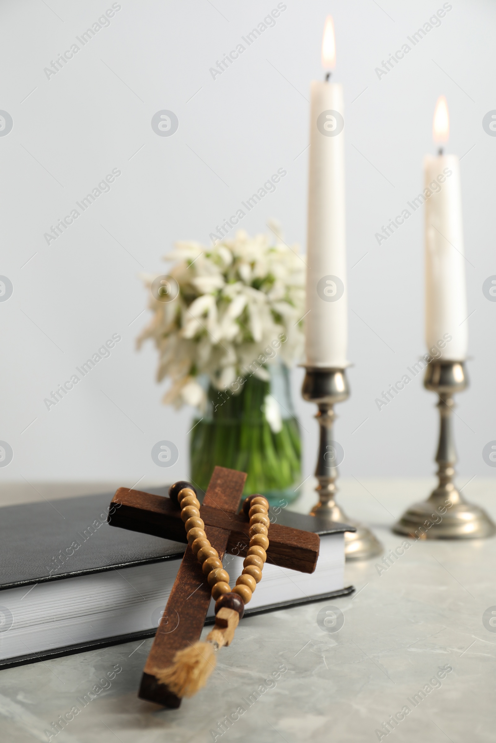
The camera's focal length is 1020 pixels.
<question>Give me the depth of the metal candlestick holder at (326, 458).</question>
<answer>Looks like 65.0 centimeters.</answer>
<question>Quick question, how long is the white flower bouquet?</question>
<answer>18.3 centimeters, roughly.</answer>
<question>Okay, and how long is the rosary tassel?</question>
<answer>Roughly 4.4 centimeters.</answer>
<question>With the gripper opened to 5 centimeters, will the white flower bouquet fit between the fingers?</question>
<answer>No</answer>
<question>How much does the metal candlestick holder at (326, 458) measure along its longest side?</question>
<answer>Probably 12.2 centimeters.</answer>
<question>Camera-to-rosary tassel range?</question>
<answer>The camera is 43.4 centimeters from the rosary tassel.</answer>
